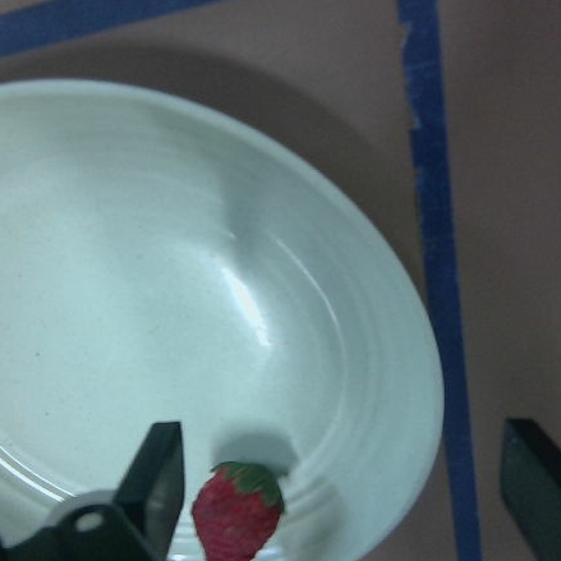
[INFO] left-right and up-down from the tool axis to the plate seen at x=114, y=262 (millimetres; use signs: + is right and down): [-69, -43]
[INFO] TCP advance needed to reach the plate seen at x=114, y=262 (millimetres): 31
